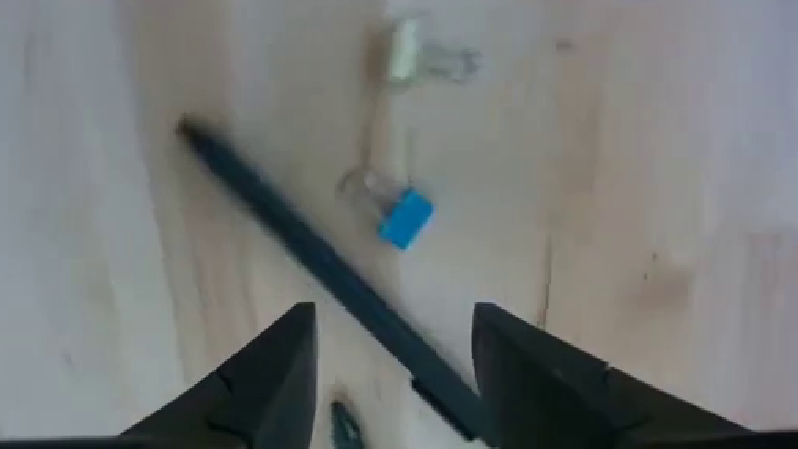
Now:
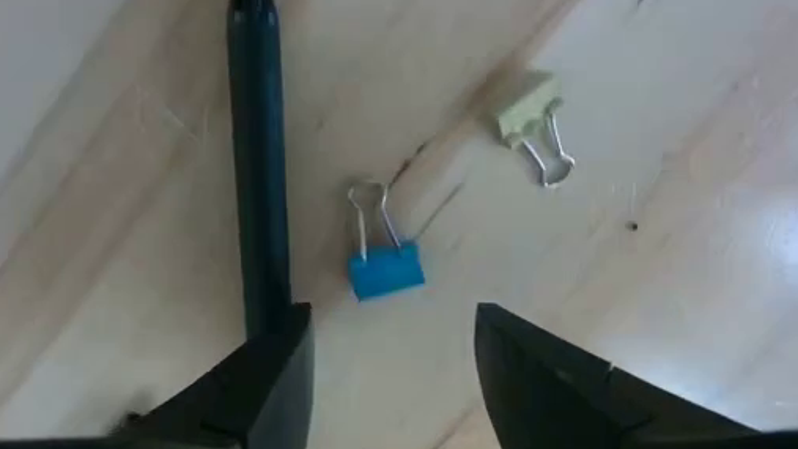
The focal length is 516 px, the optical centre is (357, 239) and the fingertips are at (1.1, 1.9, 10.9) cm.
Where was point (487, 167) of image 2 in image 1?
[418, 101]
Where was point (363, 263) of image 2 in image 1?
[388, 226]
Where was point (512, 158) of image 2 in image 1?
[428, 83]
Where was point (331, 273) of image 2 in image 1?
[375, 243]
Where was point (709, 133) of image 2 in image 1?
out of view
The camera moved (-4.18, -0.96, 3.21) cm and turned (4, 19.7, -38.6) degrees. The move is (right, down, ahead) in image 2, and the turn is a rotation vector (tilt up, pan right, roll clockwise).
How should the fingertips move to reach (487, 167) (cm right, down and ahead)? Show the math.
Same point in image 1: (418, 101)
Lens distortion: small
With the camera's turn undone = (418, 101) rotated by (-4, -19.7, 38.6) degrees = (313, 147)
Parallax in x = 313 − 487 = -174 px
Pixels from centre = 313 − 357 = -44 px
Depth = (focal length × move right − pixels from centre × move ahead) ÷ parallax = (516 × (-4.18) − (-44) × 3.21) ÷ (-174) = (-2156.88 − (-141.24)) ÷ (-174) = -2015.64 ÷ (-174) = 11.6 cm
Right of the camera = (x − centre x) × depth ÷ focal length = (487 − 357) × 11.6 ÷ 516 = 2.9 cm
Down from the camera = (y − centre y) × depth ÷ focal length = (167 − 239) × 11.6 ÷ 516 = -1.6 cm
Offset = (right, down, depth) − fingertips = (2.9, -1.6, 11.6) − (1.1, 1.9, 10.9) = (1.8, -3.5, 0.7) cm
Would the fingertips close on that exact spot? no
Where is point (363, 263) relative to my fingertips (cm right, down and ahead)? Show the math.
Same point in image 1: (388, 226)
Lens distortion: small
With the camera's turn undone = (388, 226) rotated by (-4, -19.7, 38.6) degrees = (209, 223)
Parallax in x = 209 − 363 = -154 px
Pixels from centre = 209 − 357 = -148 px
Depth = (focal length × move right − pixels from centre × move ahead) ÷ parallax = (516 × (-4.18) − (-148) × 3.21) ÷ (-154) = (-2156.88 − (-475.08)) ÷ (-154) = -1681.8 ÷ (-154) = 10.9 cm
Right of the camera = (x − centre x) × depth ÷ focal length = (363 − 357) × 10.9 ÷ 516 = 0.1 cm
Down from the camera = (y − centre y) × depth ÷ focal length = (263 − 239) × 10.9 ÷ 516 = 0.5 cm
Offset = (right, down, depth) − fingertips = (0.1, 0.5, 10.9) − (1.1, 1.9, 10.9) = (-1.0, -1.4, 0.0) cm
Would the fingertips close on that exact spot? maybe
